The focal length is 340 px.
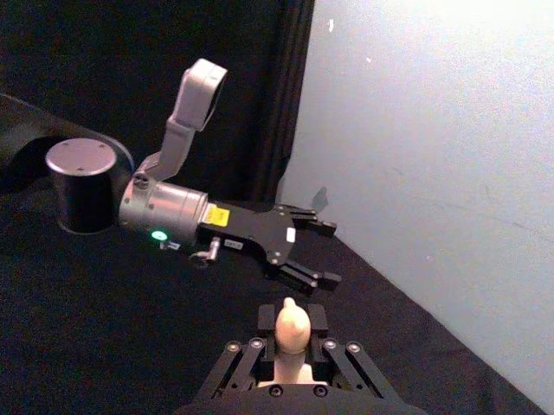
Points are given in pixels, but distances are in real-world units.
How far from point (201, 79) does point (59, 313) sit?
0.297 metres

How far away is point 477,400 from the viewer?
364 millimetres

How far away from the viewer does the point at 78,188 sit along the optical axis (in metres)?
0.301

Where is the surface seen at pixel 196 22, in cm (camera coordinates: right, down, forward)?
(-19.3, -45.2, 82.6)

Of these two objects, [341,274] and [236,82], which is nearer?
[341,274]

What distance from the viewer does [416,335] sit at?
45.8 centimetres

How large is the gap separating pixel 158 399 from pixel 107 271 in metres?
0.216

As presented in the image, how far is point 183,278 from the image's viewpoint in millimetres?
474

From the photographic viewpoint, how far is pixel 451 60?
0.509 metres

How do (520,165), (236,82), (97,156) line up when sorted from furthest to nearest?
(236,82)
(520,165)
(97,156)

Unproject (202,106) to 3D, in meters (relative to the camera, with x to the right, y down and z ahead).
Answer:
(-0.052, -0.073, 0.247)

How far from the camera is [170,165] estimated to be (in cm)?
29.7

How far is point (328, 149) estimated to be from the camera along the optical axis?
0.808 meters

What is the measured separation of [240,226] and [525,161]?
0.355 metres

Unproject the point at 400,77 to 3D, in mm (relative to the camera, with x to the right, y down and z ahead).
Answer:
(223, -233, 604)

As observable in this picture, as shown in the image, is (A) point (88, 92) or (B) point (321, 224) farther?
(A) point (88, 92)

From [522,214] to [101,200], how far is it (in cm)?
47.5

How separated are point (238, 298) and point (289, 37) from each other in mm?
718

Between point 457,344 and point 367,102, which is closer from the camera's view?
point 457,344

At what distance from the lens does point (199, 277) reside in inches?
19.18

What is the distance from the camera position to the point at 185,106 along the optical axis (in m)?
0.249

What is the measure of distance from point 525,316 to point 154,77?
0.865 metres

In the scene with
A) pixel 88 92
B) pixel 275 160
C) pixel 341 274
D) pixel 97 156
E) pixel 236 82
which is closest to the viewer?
pixel 97 156
